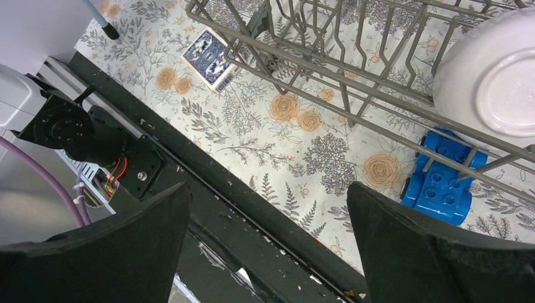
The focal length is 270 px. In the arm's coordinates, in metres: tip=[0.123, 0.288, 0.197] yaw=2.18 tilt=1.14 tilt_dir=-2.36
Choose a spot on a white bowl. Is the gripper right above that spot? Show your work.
White bowl: at (484, 85)
Where the gripper would land: (326, 204)
Gap right in the image ~ 0.133 m
Gap up in the image ~ 0.074 m
Image right, in the arm's axes = (cos(yaw), sin(yaw)) = (cos(2.18), sin(2.18)) = (-0.572, 0.820)
Image up, in the arm's axes = (-sin(yaw), cos(yaw)) = (-0.820, -0.572)
Move = gap right * image right + gap up * image up = 0.133 * (-0.572, 0.820) + 0.074 * (-0.820, -0.572) = (-0.137, 0.067) m
New position = tip + move = (0.123, 0.288) + (-0.137, 0.067) = (-0.014, 0.355) m
Length of the move = sqrt((-0.137)**2 + 0.067**2) = 0.153 m
Lined up (within 0.02 m)? 0.153 >= 0.02, so no
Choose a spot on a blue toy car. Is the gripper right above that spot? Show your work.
Blue toy car: at (435, 194)
Where the gripper would land: (326, 204)
Gap right in the image ~ 0.109 m
Gap up in the image ~ 0.006 m
Image right, in the arm's axes = (cos(yaw), sin(yaw)) = (cos(2.18), sin(2.18)) = (-0.572, 0.820)
Image up, in the arm's axes = (-sin(yaw), cos(yaw)) = (-0.820, -0.572)
Move = gap right * image right + gap up * image up = 0.109 * (-0.572, 0.820) + 0.006 * (-0.820, -0.572) = (-0.067, 0.086) m
New position = tip + move = (0.123, 0.288) + (-0.067, 0.086) = (0.056, 0.374) m
Length of the move = sqrt((-0.067)**2 + 0.086**2) = 0.109 m
Lined up (within 0.02 m)? 0.109 >= 0.02, so no
